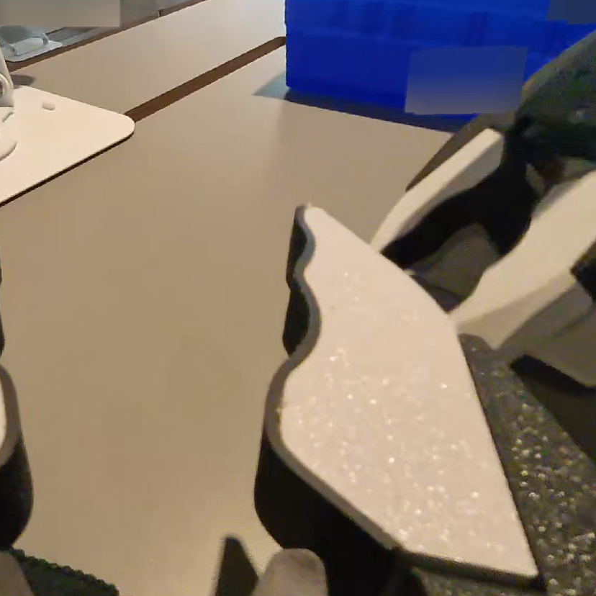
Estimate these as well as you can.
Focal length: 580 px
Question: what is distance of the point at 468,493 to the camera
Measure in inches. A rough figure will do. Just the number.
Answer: 3

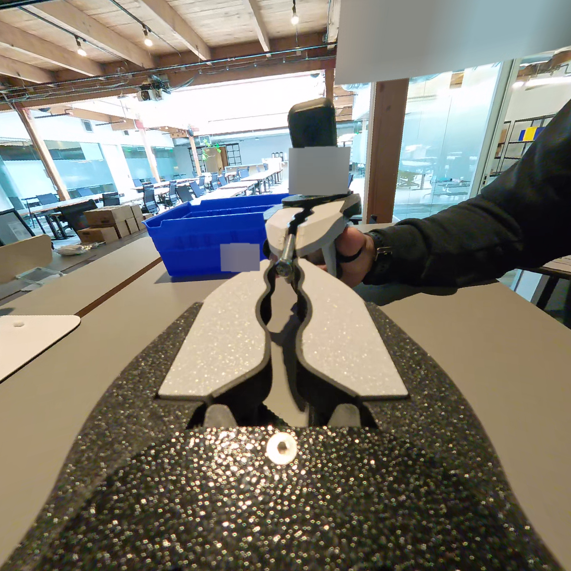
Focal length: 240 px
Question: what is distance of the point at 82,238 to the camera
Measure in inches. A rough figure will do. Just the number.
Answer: 91

